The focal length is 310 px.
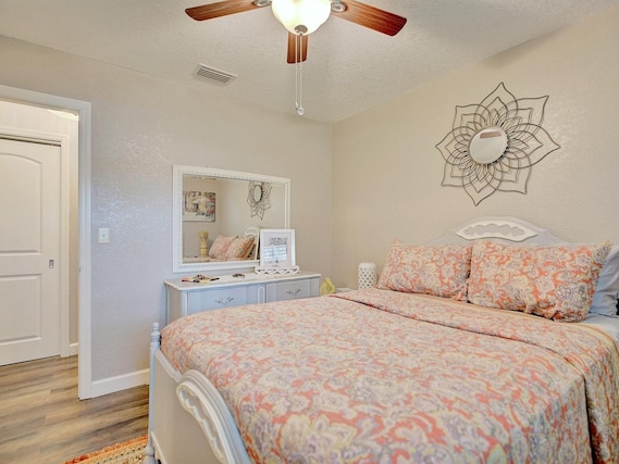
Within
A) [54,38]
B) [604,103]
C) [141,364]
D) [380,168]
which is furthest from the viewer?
[380,168]

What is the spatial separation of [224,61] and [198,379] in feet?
6.98

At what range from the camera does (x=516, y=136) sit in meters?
2.04

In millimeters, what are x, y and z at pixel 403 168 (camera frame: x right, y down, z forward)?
(841, -565, 2791)

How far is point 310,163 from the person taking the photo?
134 inches

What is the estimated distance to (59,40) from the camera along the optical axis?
2.07 meters

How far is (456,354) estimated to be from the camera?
104cm

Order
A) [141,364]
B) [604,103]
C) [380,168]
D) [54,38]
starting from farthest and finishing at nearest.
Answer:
[380,168] > [141,364] > [54,38] > [604,103]

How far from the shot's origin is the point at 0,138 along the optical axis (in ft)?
9.26

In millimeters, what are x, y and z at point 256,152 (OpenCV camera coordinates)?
(-506, -760, 3017)

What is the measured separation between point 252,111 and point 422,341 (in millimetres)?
2570

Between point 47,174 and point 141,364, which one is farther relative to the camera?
point 47,174

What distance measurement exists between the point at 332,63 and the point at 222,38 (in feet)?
2.52

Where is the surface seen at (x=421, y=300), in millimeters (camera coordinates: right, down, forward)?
(667, 407, 1846)

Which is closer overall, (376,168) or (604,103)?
(604,103)

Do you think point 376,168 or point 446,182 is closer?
point 446,182

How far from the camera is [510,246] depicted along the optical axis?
1.84m

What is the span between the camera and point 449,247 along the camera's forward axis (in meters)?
2.09

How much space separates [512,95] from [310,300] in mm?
1905

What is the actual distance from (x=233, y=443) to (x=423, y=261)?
164 centimetres

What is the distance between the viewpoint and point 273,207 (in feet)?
10.3

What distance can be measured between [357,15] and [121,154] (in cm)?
191

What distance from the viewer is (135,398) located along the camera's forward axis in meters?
2.26
